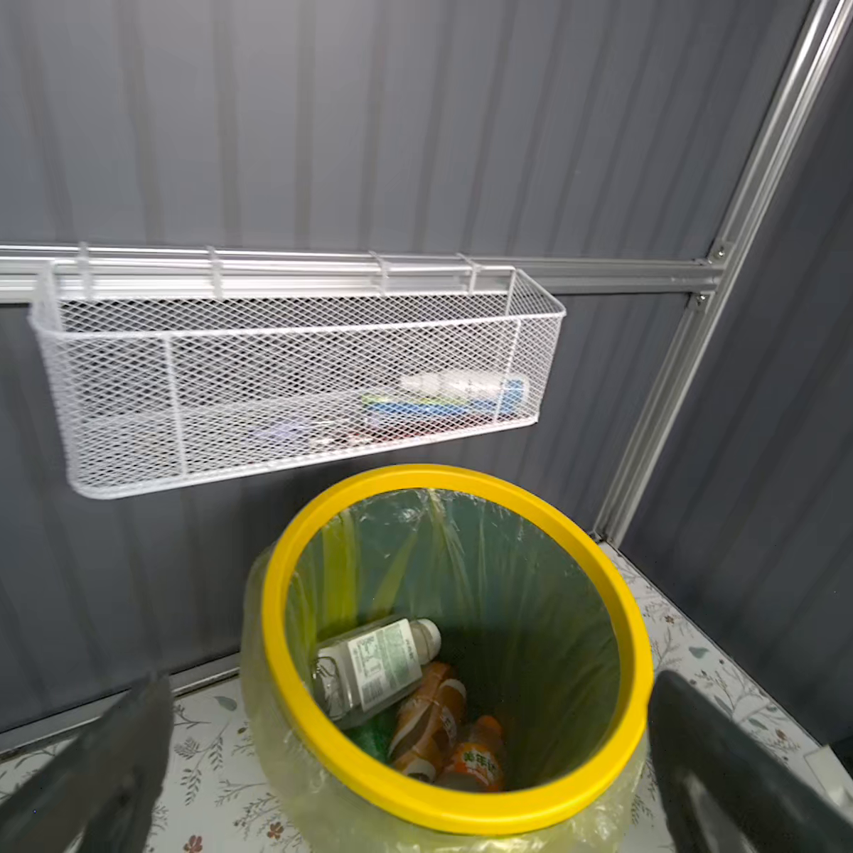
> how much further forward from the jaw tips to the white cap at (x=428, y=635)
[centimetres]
30 centimetres in the pointing direction.
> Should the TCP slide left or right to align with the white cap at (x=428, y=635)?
Right, I think.
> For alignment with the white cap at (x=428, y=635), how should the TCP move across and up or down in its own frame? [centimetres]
Move 3 centimetres right and 32 centimetres down.
